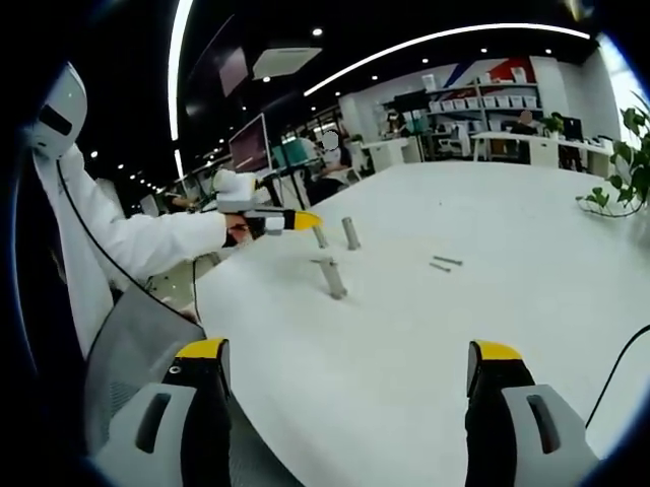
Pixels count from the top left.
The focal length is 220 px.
**Question:** So how far away from us is pixel (489, 320) in this picture?
A. 31 centimeters
B. 19 centimeters
C. 8 centimeters
D. 12 centimeters
**Answer:** B. 19 centimeters

**Question:** How much depth separates pixel (167, 237) from pixel (197, 288)?
A. 93 centimeters
B. 23 centimeters
C. 46 centimeters
**Answer:** B. 23 centimeters

**Question:** Which would the camera see as farther away: pixel (177, 115) or pixel (372, 308)?
A. pixel (177, 115)
B. pixel (372, 308)
**Answer:** A. pixel (177, 115)

**Question:** Pixel (369, 86) or pixel (440, 186): which one is nearer the camera?
A. pixel (440, 186)
B. pixel (369, 86)
**Answer:** A. pixel (440, 186)

**Question:** how far apart pixel (197, 288) and pixel (167, 237)
A. 28 centimeters
B. 16 centimeters
C. 9 centimeters
D. 5 centimeters
**Answer:** A. 28 centimeters

**Question:** Taking depth into account, what's the distance between pixel (177, 115) and pixel (369, 86)?
A. 229 centimeters
B. 106 centimeters
C. 1058 centimeters
D. 492 centimeters
**Answer:** D. 492 centimeters

**Question:** How far apart, point to point, are pixel (440, 186) and pixel (489, 320)?
A. 55 centimeters
B. 101 centimeters
**Answer:** A. 55 centimeters

